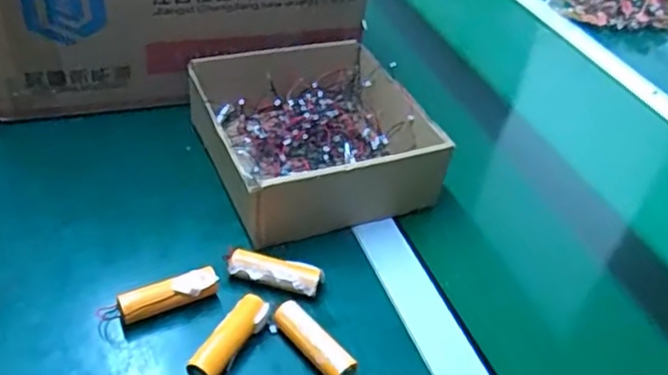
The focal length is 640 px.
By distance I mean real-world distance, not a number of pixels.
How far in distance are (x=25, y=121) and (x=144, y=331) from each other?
0.954ft

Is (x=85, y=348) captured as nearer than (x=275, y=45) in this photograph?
Yes

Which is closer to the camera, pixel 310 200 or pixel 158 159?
pixel 310 200

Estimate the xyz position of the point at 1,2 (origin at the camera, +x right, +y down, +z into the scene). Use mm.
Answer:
(-285, -159, 549)

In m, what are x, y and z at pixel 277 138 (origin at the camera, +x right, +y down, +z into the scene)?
(-0.054, -0.048, 0.620)

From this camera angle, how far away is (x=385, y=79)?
652mm

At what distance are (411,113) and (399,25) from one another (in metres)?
0.70

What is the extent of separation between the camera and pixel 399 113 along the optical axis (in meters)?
0.62

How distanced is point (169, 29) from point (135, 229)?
0.653 feet

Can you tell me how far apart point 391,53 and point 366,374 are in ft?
3.05

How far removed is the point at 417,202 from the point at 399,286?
88 mm

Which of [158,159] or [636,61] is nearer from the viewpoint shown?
[158,159]

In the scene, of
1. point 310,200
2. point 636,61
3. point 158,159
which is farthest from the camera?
point 636,61

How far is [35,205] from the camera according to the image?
22.11 inches

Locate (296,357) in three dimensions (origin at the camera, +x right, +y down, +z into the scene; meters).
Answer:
(-0.027, 0.121, 0.456)

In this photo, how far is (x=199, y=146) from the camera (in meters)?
0.63

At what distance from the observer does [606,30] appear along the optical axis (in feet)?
3.20

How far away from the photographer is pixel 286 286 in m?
0.49

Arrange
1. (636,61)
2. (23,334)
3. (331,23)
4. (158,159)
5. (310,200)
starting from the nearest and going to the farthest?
1. (23,334)
2. (310,200)
3. (158,159)
4. (331,23)
5. (636,61)

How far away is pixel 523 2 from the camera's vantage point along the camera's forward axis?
3.511 ft

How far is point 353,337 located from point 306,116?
25.0cm

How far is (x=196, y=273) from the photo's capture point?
1.571ft

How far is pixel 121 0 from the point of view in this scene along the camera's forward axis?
1.906 ft
